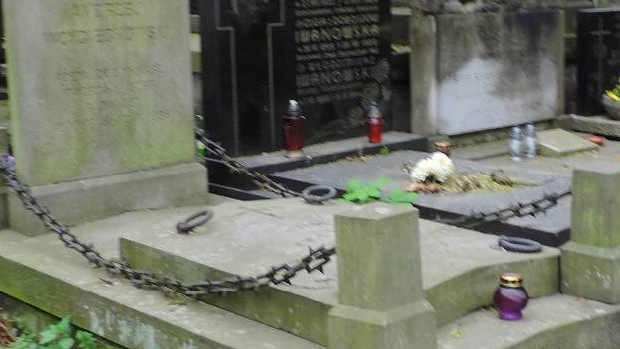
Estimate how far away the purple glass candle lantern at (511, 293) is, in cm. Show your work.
Opposite edges: (511, 272), (511, 321)
Actual span: about 21.1 cm
Span in pixels = 321 - 272 = 49 px
Focal length: about 1130 px
Depth = focal length * actual span / span in pixels = 1130 * 21.1 / 49 = 486.6 cm
